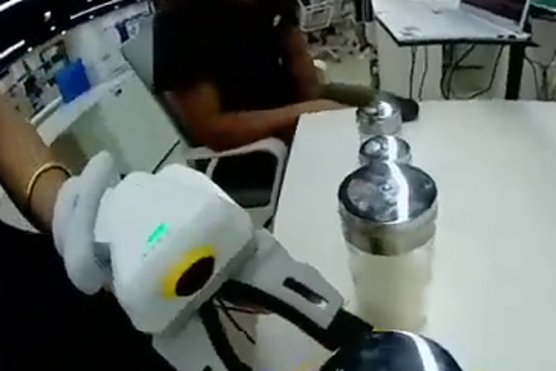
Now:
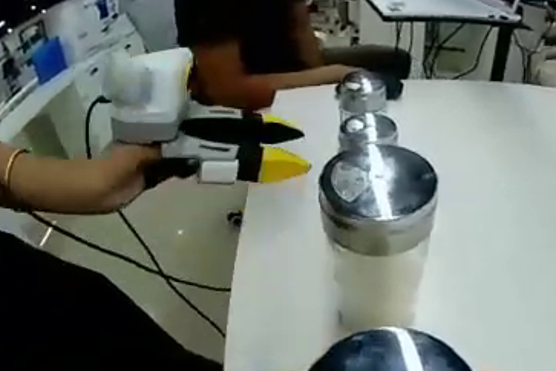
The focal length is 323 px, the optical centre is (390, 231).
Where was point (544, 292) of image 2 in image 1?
[550, 295]
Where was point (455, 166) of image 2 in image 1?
[468, 182]
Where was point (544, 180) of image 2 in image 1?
[552, 191]
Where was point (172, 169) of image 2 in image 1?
moved
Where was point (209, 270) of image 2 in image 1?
hidden
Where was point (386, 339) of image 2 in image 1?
moved
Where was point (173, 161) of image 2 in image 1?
moved
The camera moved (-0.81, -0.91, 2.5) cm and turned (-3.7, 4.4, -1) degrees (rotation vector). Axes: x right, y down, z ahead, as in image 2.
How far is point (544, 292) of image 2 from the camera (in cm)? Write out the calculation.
Same point in image 1: (550, 295)
Lens distortion: too large to triangulate
Estimated depth ≈ 24.5 cm
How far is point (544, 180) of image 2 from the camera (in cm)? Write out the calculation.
Same point in image 1: (552, 191)
Lens distortion: too large to triangulate
Estimated depth ≈ 34.4 cm
